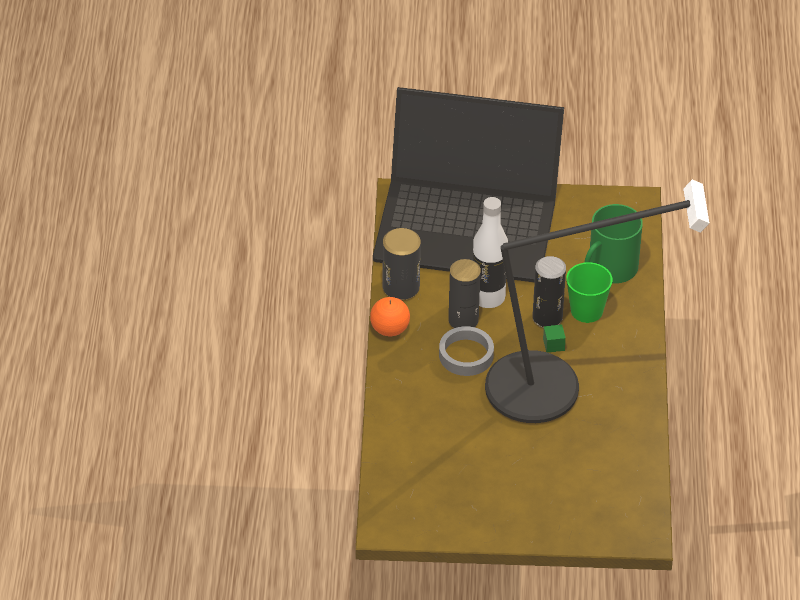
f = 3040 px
[request] the depth at the mug located at column 616, row 243? Say it as you would aloud.
[reply] five hundred thirty-four centimetres
[request] Is the laptop located at column 469, row 169 more than 800 centimetres from where the picture was taken? Reply YES or NO.
[reply] NO
[request] Give me the direct distance from the mug located at column 616, row 243 to the bottle located at column 490, row 255. Say it as you would aloud.
[reply] twenty-three centimetres
